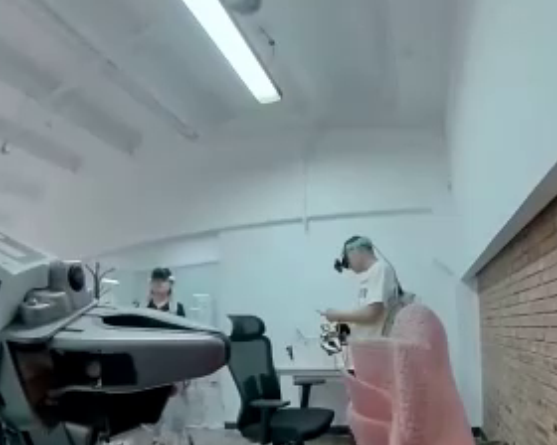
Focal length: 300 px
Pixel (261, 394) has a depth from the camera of 1.87 m.
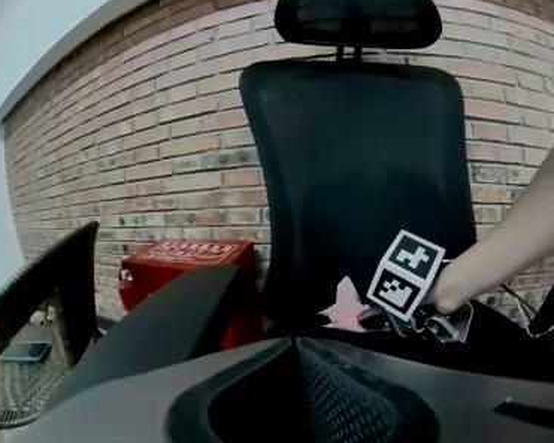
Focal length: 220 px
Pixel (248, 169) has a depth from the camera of 0.65 m.
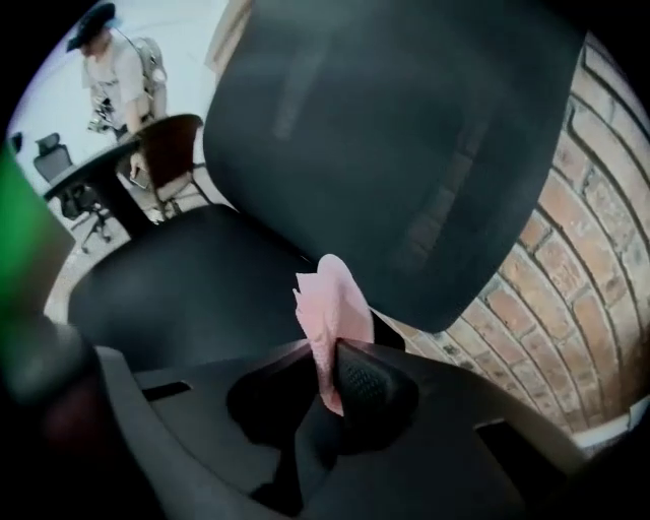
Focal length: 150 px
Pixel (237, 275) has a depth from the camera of 0.20 m.
